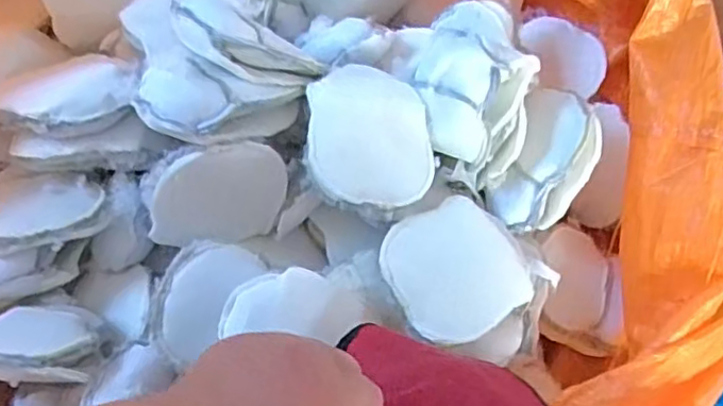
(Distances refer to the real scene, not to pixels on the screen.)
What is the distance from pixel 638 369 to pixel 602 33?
47.3 centimetres

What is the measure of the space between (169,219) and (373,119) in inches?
9.57

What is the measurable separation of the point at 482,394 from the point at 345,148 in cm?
32.5

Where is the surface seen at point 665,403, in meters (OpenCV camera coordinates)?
(0.309, 0.204, 0.674)

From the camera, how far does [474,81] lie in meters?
0.721

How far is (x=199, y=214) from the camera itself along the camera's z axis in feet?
2.340

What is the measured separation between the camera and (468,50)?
72.5 cm

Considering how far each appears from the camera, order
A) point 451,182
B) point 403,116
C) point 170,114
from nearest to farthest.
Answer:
point 170,114 → point 403,116 → point 451,182

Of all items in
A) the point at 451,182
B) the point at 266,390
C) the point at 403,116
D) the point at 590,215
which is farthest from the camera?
the point at 590,215

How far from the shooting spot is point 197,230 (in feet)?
2.386

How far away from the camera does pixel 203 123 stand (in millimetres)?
659

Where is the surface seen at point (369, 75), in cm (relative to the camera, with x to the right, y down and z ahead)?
(0.9, -14.2, 73.9)

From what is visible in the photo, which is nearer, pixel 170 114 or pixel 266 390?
pixel 266 390

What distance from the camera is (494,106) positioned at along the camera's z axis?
724 mm

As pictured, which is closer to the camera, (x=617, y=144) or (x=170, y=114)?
(x=170, y=114)

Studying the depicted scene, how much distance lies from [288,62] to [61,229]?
0.969 ft

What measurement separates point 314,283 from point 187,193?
0.537ft

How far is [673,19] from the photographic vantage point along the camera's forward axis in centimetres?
73.5

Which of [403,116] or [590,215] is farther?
[590,215]

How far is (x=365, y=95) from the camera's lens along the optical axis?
72.1 cm

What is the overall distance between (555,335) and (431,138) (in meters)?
0.287

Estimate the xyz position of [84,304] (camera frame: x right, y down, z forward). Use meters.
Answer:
(-0.319, 0.117, 0.762)
